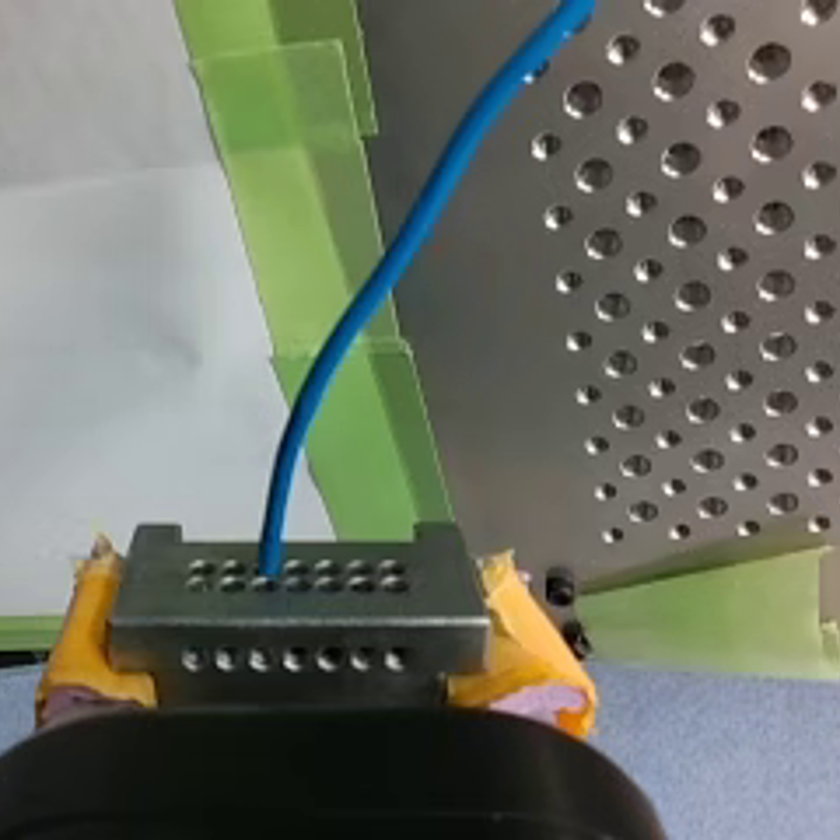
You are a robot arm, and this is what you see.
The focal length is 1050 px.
Depth to the green tape strip at (x=722, y=621), please. (in centimetres) Roughly is fine. Say it as you would aloud.
Answer:
Thirty-six centimetres
What is the length of the green tape strip at (x=722, y=621) at its widest or tallest, whichever is longer? (in centimetres) Roughly is fine. Say it as you would aloud.
Answer:
Seven centimetres
